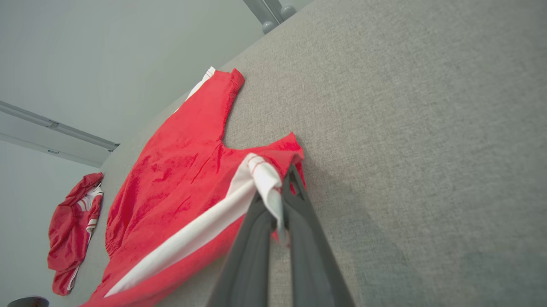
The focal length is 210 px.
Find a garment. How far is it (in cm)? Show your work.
Location: (74, 218)
Endpoints: (53, 278), (90, 174)
Size in the image = √((90 - 53)² + (278 - 174)²) = 110 px
Physical size ≈ 23.2 cm
Depth = focal length · physical size / size in the image = 210 · 23.2 / 110 = 44.3 cm
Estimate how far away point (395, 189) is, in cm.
13.9
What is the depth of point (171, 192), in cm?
27.1
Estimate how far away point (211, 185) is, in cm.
23.0
